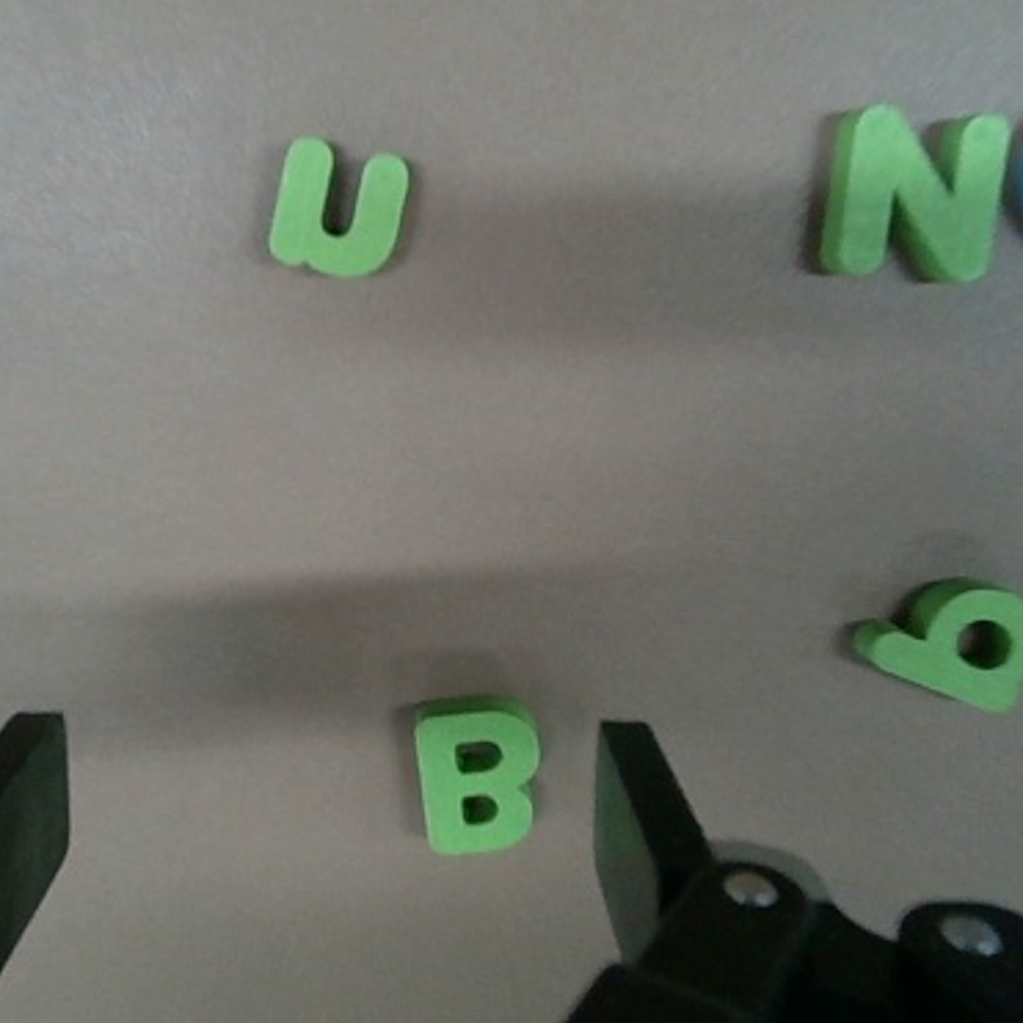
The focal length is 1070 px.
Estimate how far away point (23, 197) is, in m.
0.206
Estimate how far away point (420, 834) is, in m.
0.228
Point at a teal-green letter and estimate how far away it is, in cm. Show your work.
Location: (880, 177)
Opposite edges: (830, 186), (1000, 203)
Apparent size = sqrt((1000 - 830)^2 + (203 - 186)^2) = 171 px
Physical size ≈ 3.2 cm
Depth = focal length * physical size / apparent size = 1070 * 3.2 / 171 = 20.0 cm
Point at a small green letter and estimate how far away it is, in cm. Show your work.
Location: (478, 748)
Opposite edges: (419, 782), (537, 767)
Apparent size = sqrt((537 - 419)^2 + (782 - 767)^2) = 119 px
Physical size ≈ 2.4 cm
Depth = focal length * physical size / apparent size = 1070 * 2.4 / 119 = 21.6 cm
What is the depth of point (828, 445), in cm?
21.6
